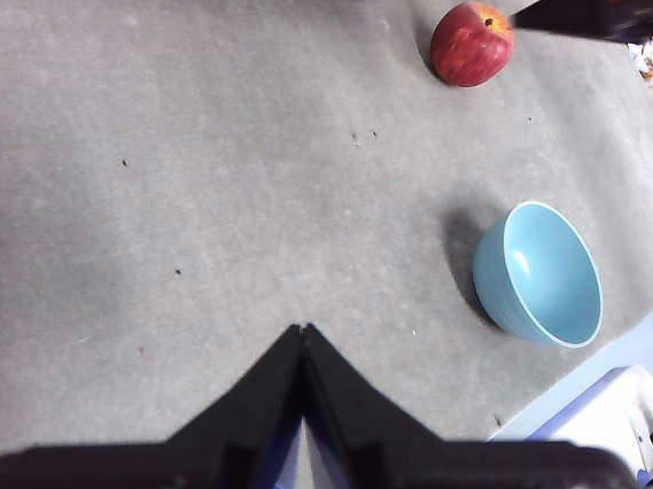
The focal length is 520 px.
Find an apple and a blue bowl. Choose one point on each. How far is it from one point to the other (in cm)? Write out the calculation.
Apple: at (472, 43), depth ≈ 48.1 cm
Blue bowl: at (536, 276), depth ≈ 48.0 cm
Offset in the image plane ≈ 22.2 cm
Depth offset = 48.1 - 48.0 = 0.1 cm
Straight-line distance = √(offset in the image plane² + depth offset²) = √(22.2² + 0.1²) = 22.2 cm
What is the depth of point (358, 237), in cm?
39.8
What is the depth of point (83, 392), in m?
0.26
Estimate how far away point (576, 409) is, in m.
0.47
